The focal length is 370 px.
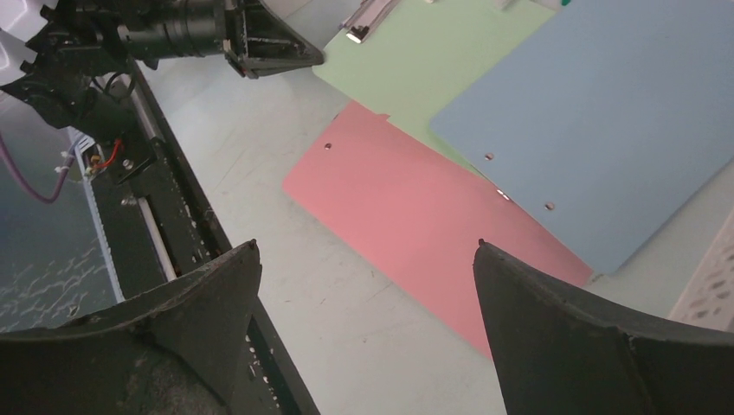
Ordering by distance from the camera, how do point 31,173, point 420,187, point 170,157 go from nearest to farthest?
point 420,187 < point 170,157 < point 31,173

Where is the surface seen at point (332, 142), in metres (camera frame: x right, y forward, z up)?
(-0.044, 0.438, 0.077)

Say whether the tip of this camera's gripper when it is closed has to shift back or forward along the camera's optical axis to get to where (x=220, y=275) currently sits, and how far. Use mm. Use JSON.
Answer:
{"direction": "back", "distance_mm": 42}

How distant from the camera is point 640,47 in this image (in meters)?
0.377

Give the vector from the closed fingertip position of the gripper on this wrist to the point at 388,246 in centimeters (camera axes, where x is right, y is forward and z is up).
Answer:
(2.0, 22.6, -2.3)

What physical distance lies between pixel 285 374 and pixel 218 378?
0.927 ft

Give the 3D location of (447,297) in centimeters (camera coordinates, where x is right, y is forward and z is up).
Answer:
(7.1, 34.3, -8.3)

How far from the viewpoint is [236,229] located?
0.441 metres

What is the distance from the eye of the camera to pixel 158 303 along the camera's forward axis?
0.085 meters

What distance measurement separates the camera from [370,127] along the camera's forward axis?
432mm

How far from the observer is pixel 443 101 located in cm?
40.4

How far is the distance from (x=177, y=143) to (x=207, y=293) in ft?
1.646

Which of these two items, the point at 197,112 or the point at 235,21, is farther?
the point at 197,112

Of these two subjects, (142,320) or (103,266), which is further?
(103,266)

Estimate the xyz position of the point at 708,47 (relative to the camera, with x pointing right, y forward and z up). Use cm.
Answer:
(32.8, 35.8, 15.5)

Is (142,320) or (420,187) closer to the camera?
(142,320)

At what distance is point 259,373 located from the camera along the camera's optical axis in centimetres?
36.6

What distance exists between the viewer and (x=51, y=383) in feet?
0.170

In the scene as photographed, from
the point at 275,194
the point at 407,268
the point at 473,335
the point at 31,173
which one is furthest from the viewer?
the point at 31,173

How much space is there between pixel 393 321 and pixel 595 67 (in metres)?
0.331

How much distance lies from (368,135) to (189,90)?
314 mm

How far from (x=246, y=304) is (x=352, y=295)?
25.0 centimetres

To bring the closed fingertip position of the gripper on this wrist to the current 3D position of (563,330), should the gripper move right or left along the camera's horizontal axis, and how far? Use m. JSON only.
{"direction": "right", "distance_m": 0.044}

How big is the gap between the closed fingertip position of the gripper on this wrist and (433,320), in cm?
21.9

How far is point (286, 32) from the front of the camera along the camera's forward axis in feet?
1.301

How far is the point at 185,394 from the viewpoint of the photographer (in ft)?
0.286

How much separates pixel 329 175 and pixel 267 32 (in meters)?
0.165
